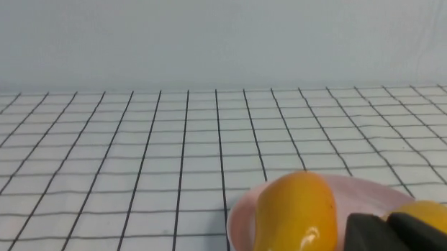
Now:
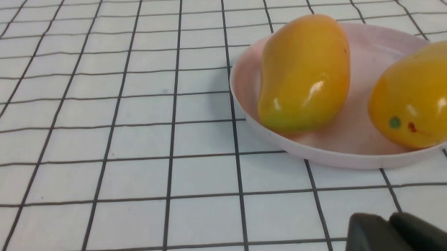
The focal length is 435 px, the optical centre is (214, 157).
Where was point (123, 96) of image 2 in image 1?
[125, 235]
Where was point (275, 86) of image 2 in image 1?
[268, 236]
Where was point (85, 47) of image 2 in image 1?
[93, 186]
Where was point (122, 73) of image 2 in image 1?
[125, 213]
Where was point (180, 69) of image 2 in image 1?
[180, 210]
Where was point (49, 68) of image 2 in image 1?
[58, 206]
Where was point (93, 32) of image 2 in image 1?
[102, 172]
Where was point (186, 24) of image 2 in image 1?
[187, 166]
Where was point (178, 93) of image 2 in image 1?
[177, 235]
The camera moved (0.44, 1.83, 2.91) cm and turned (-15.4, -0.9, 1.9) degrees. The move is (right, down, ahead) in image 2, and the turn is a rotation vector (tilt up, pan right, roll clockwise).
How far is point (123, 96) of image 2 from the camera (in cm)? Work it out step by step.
In image 1: (125, 235)
Lens distortion: small
Without the rotation = (125, 235) rotated by (15.4, 0.9, -1.9) degrees = (134, 120)
Shift in y = 120 − 96 = 24 px
Pixels from centre = 120 − 157 = -37 px
Depth = (focal length × move down − pixels from centre × move ahead) ÷ shift = (435 × 1.83 − (-37) × 2.91) ÷ 24 = (796.05 − (-107.67)) ÷ 24 = 903.72 ÷ 24 = 37.7 cm
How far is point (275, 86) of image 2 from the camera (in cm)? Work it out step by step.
In image 1: (268, 236)
Lens distortion: small
Without the rotation = (268, 236) rotated by (15.4, 0.9, -1.9) degrees = (275, 116)
Shift in y = 116 − 86 = 30 px
Pixels from centre = 116 − 157 = -41 px
Depth = (focal length × move down − pixels from centre × move ahead) ÷ shift = (435 × 1.83 − (-41) × 2.91) ÷ 30 = (796.05 − (-119.31)) ÷ 30 = 915.36 ÷ 30 = 30.5 cm
